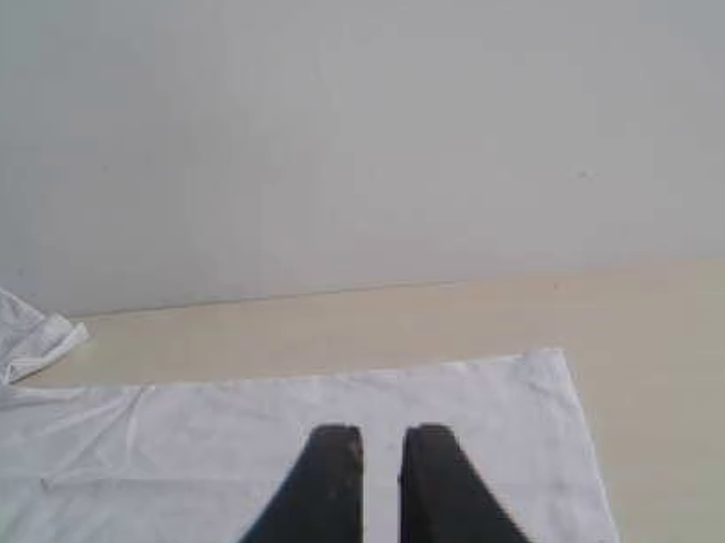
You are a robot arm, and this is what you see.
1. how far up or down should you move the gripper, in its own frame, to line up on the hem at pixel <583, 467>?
19.9 cm down
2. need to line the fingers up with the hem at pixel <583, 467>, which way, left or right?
right
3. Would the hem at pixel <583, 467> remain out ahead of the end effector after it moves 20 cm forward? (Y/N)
Y
